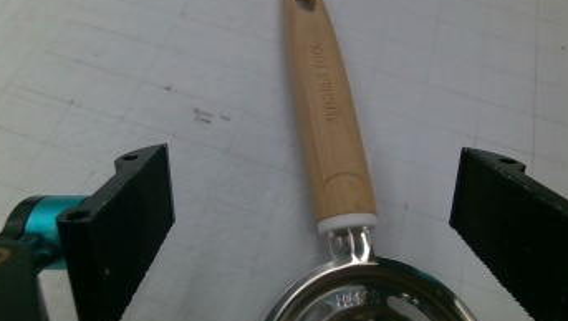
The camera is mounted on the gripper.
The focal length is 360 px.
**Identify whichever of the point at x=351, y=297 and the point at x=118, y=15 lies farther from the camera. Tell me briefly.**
The point at x=118, y=15, by depth.

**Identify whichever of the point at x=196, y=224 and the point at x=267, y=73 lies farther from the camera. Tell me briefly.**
The point at x=267, y=73, by depth.

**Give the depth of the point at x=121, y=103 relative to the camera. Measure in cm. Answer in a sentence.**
The depth is 14.9 cm.

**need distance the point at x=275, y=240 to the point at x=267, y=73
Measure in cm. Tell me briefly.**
Best guess: 7.3 cm.

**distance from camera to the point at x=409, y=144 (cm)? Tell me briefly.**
14.9 cm from the camera.

